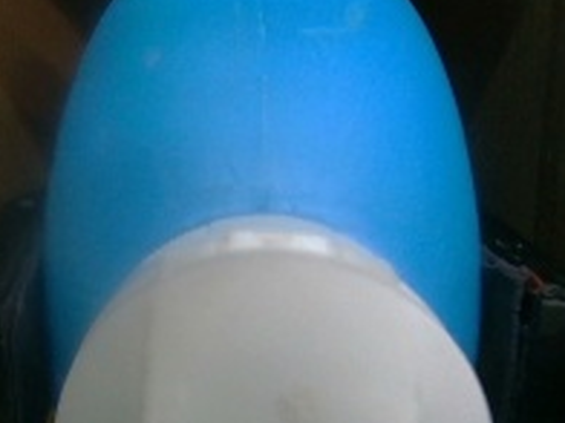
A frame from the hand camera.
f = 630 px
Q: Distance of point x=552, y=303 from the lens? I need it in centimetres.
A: 7.4 cm.
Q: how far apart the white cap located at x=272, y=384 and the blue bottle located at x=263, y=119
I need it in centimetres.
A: 2.8 cm.
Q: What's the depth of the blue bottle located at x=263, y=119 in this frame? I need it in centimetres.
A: 6.7 cm.
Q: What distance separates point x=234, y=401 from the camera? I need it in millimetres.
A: 54 mm.
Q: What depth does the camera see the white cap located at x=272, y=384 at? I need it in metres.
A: 0.055 m.
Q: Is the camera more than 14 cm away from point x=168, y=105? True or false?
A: False.
